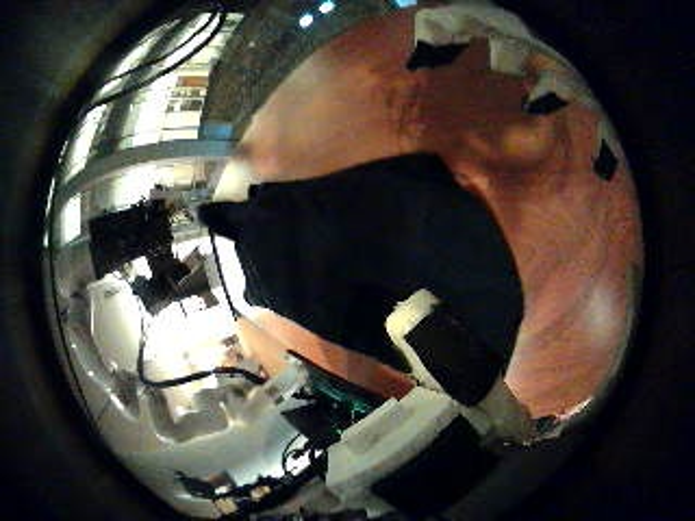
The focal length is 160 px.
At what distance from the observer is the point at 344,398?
1.373 ft

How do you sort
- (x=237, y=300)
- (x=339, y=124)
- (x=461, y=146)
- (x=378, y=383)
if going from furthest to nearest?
(x=237, y=300) > (x=378, y=383) > (x=339, y=124) > (x=461, y=146)

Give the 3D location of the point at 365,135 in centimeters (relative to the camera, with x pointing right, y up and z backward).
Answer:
(2.7, 13.4, -15.5)

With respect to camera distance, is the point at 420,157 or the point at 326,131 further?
the point at 326,131

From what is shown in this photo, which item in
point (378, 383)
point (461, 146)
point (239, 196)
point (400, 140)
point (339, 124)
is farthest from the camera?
point (239, 196)

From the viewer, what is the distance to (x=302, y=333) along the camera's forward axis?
1.129 ft

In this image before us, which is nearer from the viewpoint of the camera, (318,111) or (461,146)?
(461,146)

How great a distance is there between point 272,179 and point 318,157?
0.129 meters

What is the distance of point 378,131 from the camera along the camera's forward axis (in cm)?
14.5

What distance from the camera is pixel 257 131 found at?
0.969 ft

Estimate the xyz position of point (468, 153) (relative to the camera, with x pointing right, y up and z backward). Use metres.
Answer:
(0.107, 0.087, -0.101)

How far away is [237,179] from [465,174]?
1.744ft

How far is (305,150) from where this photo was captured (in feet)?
0.718

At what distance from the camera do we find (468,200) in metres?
0.105

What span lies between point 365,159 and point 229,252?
67.4 cm

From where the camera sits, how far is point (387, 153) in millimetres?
146

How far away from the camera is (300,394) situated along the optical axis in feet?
1.767

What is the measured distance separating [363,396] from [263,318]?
0.389 m

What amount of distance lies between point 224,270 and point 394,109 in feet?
3.108

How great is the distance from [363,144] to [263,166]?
0.799ft

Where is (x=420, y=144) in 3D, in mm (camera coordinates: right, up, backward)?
(73, 104, -125)

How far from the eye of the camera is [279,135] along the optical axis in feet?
0.821
